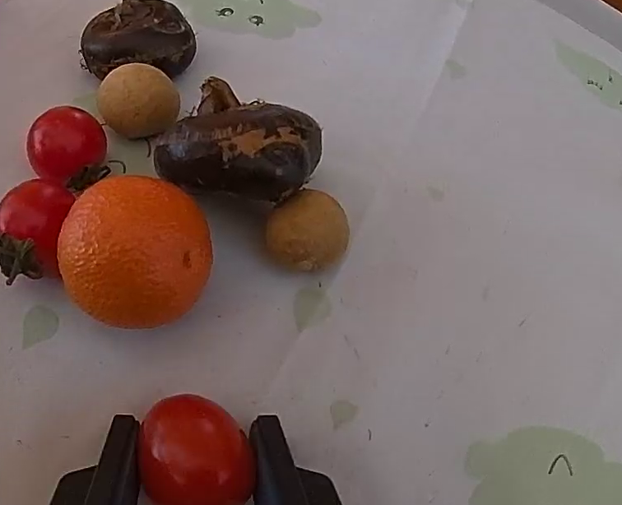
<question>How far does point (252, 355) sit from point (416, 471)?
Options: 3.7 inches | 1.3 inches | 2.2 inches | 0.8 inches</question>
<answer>2.2 inches</answer>
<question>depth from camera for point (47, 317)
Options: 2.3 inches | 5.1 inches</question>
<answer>5.1 inches</answer>
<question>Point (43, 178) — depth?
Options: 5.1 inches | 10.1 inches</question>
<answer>5.1 inches</answer>
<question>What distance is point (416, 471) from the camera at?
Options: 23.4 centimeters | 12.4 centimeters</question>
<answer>12.4 centimeters</answer>
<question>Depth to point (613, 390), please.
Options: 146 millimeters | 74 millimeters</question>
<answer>146 millimeters</answer>
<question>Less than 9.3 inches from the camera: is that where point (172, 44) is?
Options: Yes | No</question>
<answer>Yes</answer>
